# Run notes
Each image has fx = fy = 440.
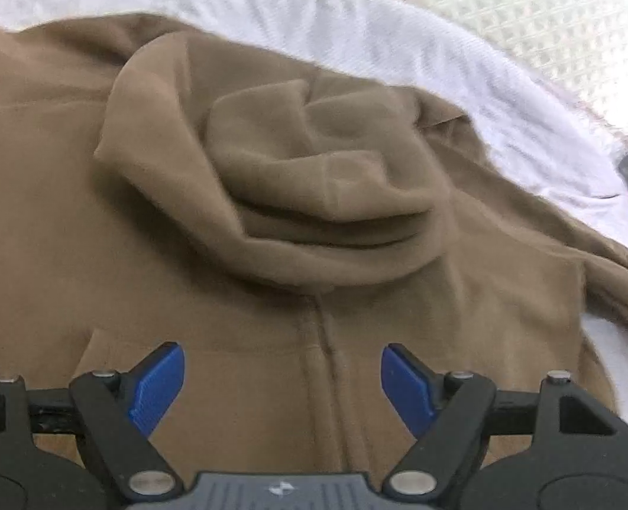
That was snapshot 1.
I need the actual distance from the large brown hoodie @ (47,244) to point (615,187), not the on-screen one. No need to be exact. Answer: 110 cm
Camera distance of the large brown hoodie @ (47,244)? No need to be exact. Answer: 22 cm
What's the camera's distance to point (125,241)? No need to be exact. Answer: 25 cm
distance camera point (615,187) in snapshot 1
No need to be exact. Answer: 88 cm
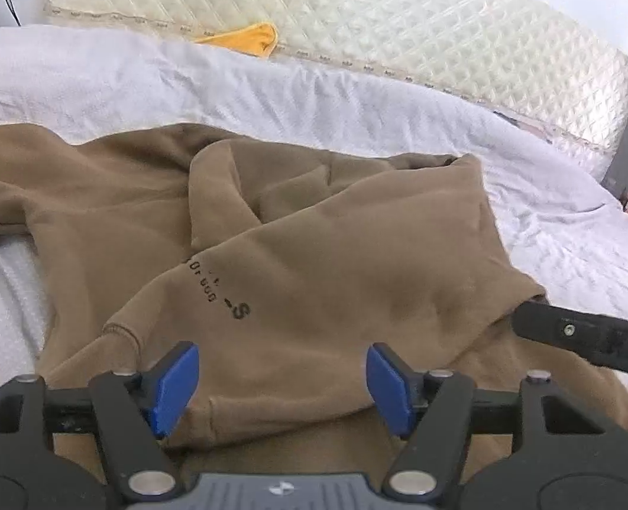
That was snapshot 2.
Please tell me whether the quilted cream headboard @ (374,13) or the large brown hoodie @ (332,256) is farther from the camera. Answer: the quilted cream headboard
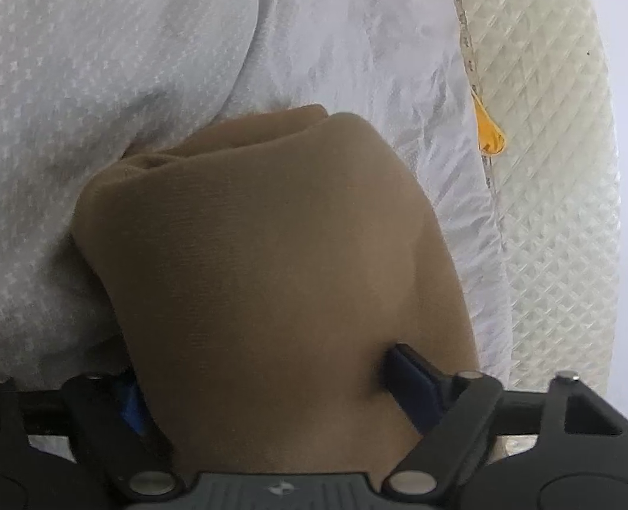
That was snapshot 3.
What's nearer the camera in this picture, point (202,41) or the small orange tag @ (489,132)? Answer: point (202,41)
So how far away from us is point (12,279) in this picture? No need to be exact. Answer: 12 cm
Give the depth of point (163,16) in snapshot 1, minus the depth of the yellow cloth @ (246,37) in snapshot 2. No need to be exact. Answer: -51 cm
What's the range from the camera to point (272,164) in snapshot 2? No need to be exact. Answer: 48 cm
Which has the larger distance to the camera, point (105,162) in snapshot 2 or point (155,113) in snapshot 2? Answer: point (155,113) in snapshot 2
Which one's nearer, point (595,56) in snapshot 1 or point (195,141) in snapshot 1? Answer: point (195,141) in snapshot 1
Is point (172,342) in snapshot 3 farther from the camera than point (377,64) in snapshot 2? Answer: no
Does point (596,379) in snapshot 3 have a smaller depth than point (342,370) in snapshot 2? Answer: no
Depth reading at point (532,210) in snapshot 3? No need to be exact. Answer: 105 cm
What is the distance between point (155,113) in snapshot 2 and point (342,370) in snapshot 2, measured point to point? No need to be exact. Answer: 53 cm
